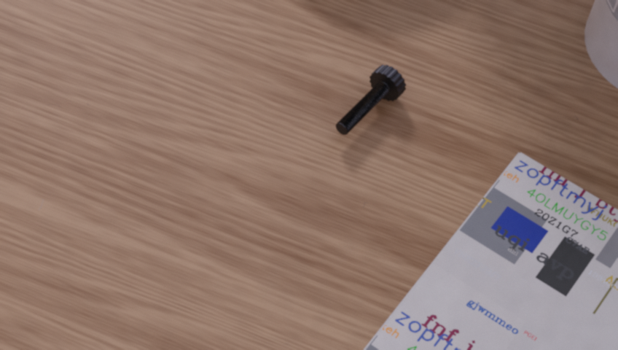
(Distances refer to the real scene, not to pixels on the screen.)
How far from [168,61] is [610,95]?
0.242 m

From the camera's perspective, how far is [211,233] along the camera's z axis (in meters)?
0.647

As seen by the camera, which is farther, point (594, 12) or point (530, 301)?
point (594, 12)

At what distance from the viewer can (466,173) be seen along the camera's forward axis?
26.87 inches

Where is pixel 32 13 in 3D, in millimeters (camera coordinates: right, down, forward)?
(-151, -88, 719)

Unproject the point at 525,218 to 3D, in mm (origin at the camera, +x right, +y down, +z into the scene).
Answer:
(107, 21, 650)

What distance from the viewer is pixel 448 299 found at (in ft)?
2.032

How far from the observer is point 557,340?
2.006 ft

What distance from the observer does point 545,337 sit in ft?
2.007

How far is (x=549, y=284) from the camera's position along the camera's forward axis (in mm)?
629

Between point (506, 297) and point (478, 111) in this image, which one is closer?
point (506, 297)

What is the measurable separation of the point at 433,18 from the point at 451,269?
17.6 cm

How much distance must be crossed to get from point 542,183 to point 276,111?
0.144 m

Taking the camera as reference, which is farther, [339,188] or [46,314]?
[339,188]

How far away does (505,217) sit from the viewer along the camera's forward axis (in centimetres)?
64.9

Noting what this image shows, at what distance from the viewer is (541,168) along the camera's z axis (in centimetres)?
66.9

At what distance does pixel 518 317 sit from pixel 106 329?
19.2 cm
